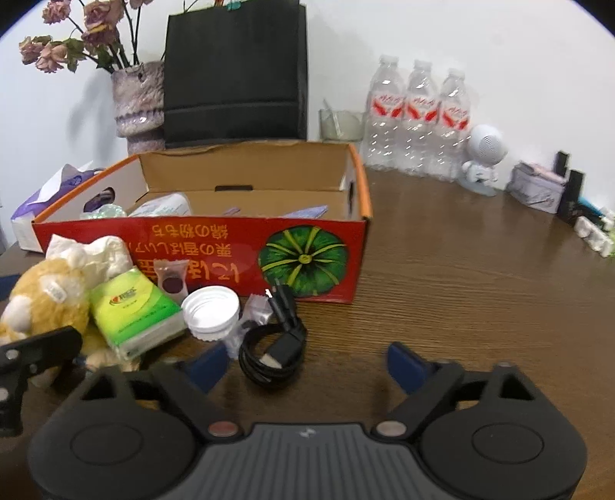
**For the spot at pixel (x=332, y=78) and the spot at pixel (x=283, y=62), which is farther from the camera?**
The spot at pixel (x=332, y=78).

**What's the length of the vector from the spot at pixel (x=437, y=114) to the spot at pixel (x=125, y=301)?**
52.3cm.

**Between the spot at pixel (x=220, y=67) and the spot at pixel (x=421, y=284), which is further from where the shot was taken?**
The spot at pixel (x=220, y=67).

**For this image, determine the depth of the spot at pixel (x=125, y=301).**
15.2cm.

